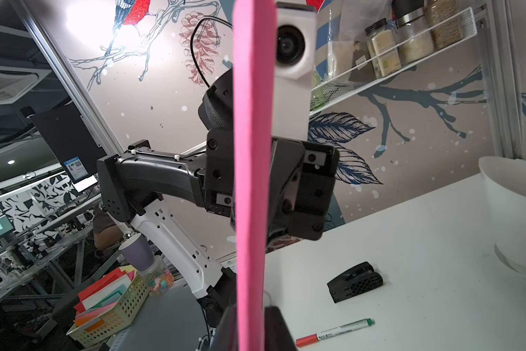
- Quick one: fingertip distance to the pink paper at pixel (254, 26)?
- Approximately 9.4 centimetres
